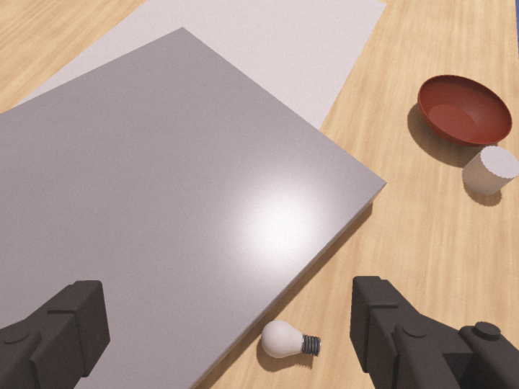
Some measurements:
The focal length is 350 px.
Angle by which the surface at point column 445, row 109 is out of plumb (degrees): 90
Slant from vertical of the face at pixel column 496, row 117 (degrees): 41
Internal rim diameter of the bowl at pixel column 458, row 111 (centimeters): 8.6
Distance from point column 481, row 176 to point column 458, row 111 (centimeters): 9.2
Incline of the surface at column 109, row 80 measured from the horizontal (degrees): 0
